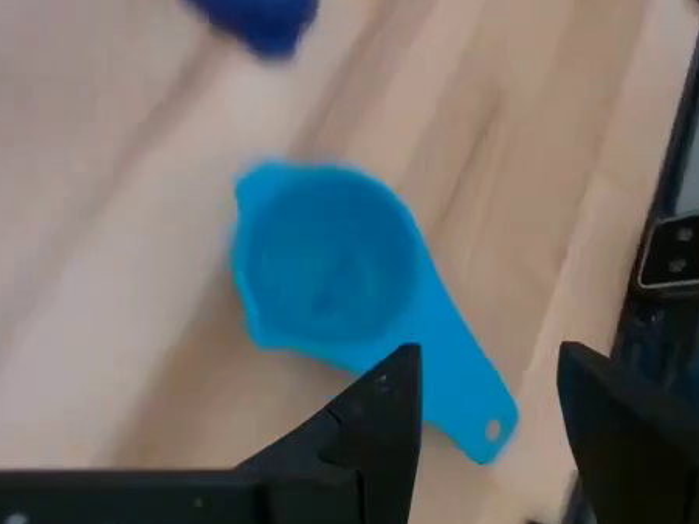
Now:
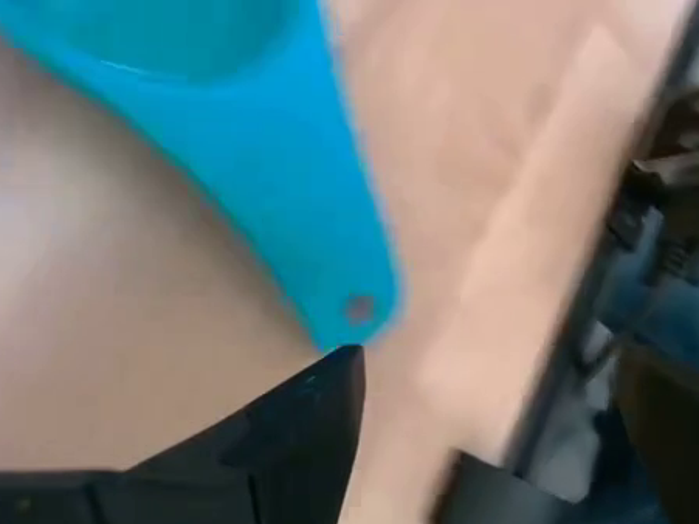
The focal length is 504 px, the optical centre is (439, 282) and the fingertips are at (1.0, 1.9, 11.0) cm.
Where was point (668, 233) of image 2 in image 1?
[669, 336]
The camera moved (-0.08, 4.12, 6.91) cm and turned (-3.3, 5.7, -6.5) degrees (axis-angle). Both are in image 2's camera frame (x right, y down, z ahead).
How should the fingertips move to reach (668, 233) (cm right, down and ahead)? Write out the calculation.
Same point in image 1: (669, 336)
Lens distortion: small
Without the rotation = (669, 336) rotated by (3.3, -5.7, 6.5) degrees = (604, 327)
Shift in y = 327 - 233 = 94 px
Pixels from centre = 327 - 282 = 45 px
Depth = (focal length · move down - pixels from centre · move ahead) / shift = (504 · 4.12 - 45 · 6.91) / 94 = (2076.48 - 310.95) / 94 = 1765.53 / 94 = 18.8 cm
Right of the camera = (x - centre x) · depth / focal length = (668 - 439) · 18.8 / 504 = 8.5 cm
Down from the camera = (y - centre y) · depth / focal length = (233 - 282) · 18.8 / 504 = -1.8 cm
From the fingertips = (right, down, depth) - fingertips = (8.5, -1.8, 18.8) - (1.0, 1.9, 11.0) = (7.5, -3.7, 7.8) cm
If I closed now, would that point be between the fingertips? no
